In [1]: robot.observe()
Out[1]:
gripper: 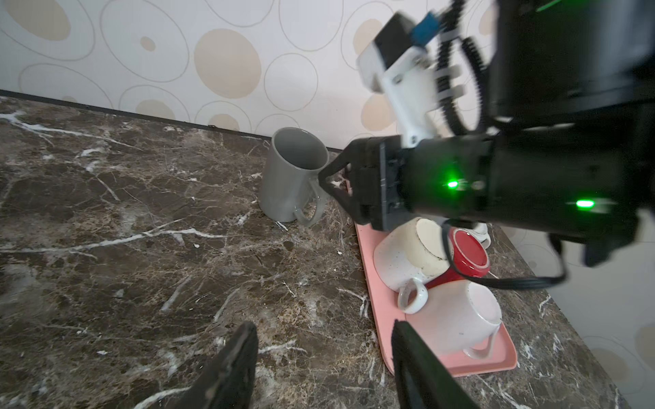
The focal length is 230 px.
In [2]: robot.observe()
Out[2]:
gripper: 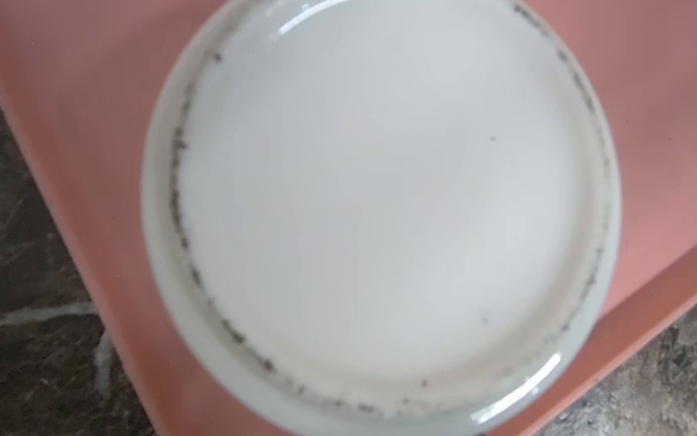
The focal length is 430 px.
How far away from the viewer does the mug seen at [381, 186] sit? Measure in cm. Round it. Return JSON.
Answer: {"answer_cm": 7}
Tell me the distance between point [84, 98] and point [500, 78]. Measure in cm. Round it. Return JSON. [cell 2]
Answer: {"answer_cm": 14}
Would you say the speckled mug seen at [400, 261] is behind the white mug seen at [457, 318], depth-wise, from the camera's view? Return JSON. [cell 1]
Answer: {"answer": true}
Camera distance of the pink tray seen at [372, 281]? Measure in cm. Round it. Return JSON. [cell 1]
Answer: {"answer_cm": 36}
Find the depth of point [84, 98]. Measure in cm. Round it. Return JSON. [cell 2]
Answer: {"answer_cm": 16}
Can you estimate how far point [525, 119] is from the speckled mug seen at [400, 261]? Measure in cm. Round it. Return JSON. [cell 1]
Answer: {"answer_cm": 24}
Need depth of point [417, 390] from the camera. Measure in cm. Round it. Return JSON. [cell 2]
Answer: {"answer_cm": 6}
